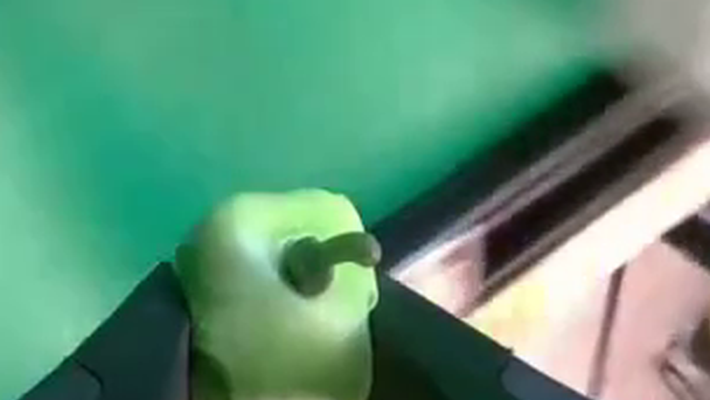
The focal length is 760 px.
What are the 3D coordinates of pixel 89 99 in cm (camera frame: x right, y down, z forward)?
(-6.8, -2.6, 18.5)

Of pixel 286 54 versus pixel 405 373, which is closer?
pixel 405 373

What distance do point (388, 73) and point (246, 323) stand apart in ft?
0.57

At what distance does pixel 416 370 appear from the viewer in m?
0.08

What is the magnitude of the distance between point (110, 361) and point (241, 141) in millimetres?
161

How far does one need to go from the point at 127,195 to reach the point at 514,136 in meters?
0.17

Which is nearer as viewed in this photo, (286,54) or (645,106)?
(286,54)

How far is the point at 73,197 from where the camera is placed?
202 millimetres

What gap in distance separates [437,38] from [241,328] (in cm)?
18.5

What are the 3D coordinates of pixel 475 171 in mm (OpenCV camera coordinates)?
(45, -11, 309)

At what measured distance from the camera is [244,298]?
0.277ft

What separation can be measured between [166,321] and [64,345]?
0.17 m

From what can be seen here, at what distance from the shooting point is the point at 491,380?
2.94 inches

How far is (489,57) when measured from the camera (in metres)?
0.28

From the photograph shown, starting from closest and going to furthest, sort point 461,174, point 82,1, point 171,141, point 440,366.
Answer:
point 440,366 → point 82,1 → point 171,141 → point 461,174

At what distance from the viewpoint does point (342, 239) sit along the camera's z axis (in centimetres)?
8.7

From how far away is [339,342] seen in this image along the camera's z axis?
0.09 m

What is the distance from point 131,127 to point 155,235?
44mm

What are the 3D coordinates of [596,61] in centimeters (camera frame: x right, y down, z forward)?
(9.2, -5.4, 31.7)

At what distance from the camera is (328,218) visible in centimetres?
9.5

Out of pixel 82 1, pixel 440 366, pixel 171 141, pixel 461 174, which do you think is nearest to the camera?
pixel 440 366

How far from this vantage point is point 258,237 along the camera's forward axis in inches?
3.50

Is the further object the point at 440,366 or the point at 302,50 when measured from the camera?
the point at 302,50
